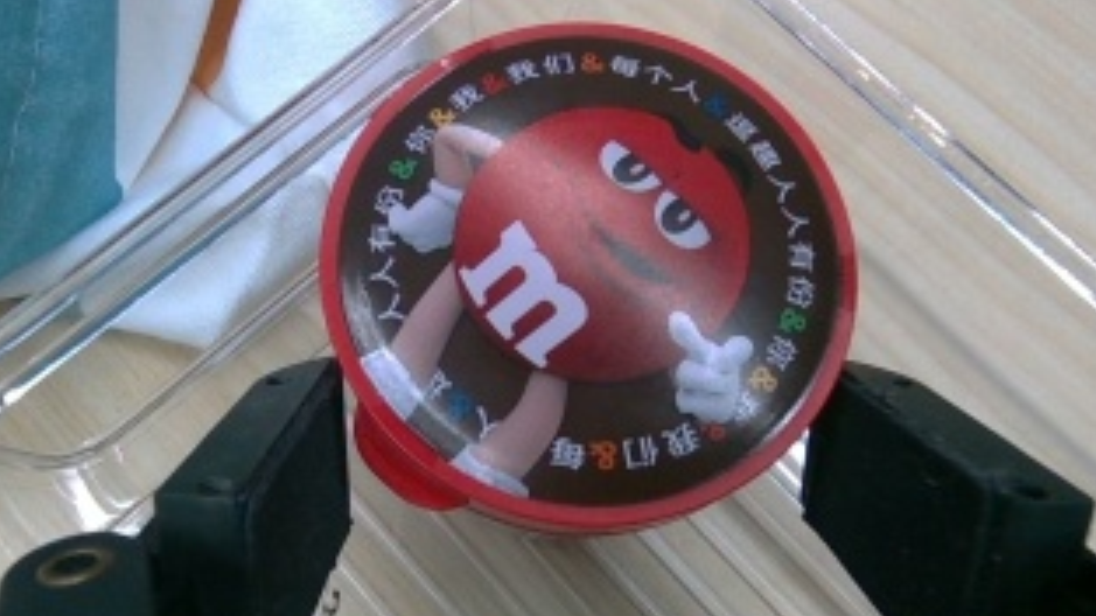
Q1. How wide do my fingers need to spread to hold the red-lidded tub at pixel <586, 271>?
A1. 5.1 cm

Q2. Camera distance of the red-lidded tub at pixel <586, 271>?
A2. 7.1 cm

